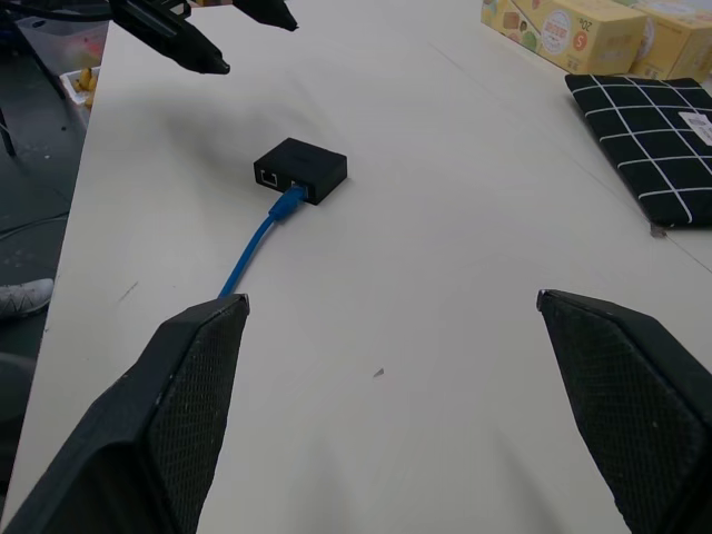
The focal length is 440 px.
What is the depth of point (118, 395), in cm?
6.2
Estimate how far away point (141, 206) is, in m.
0.318
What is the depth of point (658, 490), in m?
0.064
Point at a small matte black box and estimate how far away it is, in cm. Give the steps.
Position in the image: (307, 166)
Endpoints: (262, 157), (339, 183)
Apparent size = sqrt((339 - 262)^2 + (183 - 157)^2) = 81 px
Real size: about 6.0 cm
Depth = focal length * real size / apparent size = 440 * 6.0 / 81 = 32.6 cm
